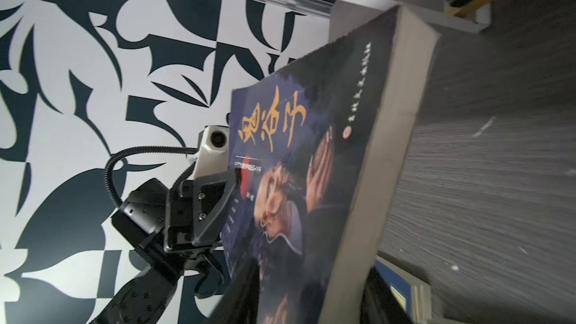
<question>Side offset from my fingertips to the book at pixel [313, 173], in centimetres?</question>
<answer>0.4 to the right</answer>
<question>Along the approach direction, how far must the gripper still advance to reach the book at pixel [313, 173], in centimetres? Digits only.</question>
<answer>1.5</answer>
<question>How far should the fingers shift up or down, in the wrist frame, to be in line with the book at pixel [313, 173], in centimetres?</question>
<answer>3.1 up</answer>
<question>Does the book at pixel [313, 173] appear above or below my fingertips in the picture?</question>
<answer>above</answer>
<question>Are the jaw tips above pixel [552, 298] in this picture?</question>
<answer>yes</answer>
